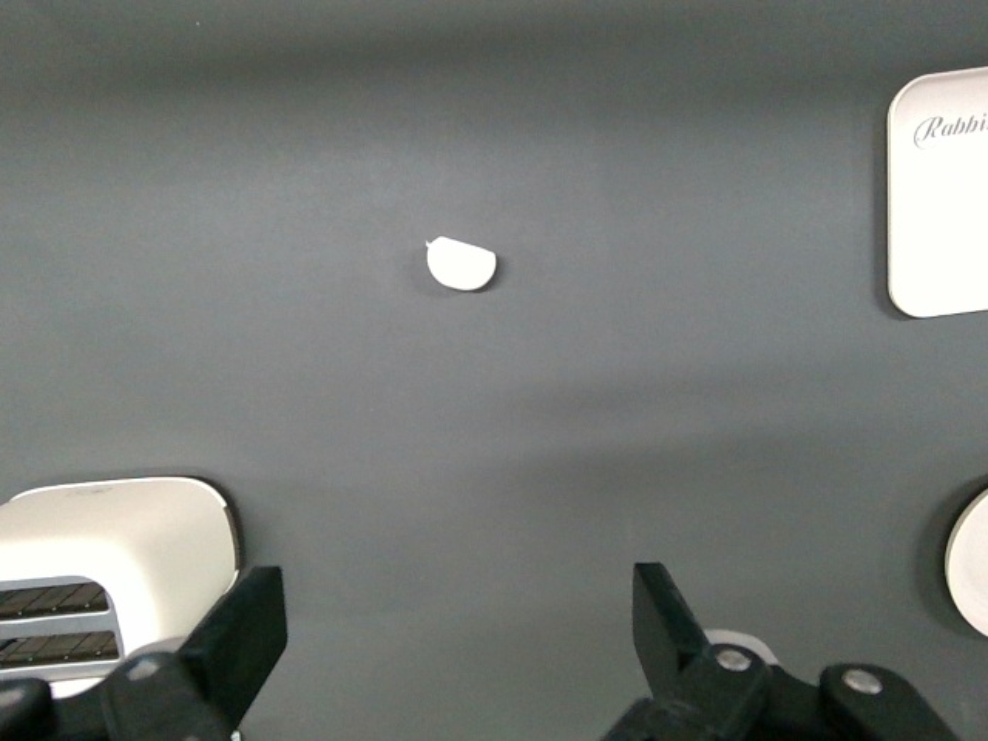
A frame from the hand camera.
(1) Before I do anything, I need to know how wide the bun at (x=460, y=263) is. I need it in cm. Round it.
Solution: approximately 4 cm
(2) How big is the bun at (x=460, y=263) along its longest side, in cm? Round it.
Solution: approximately 6 cm
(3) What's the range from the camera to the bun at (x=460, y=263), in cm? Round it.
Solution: approximately 54 cm
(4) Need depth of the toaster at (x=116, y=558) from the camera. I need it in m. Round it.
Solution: approximately 0.45 m
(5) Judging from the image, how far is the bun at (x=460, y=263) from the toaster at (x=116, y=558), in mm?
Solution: approximately 361 mm
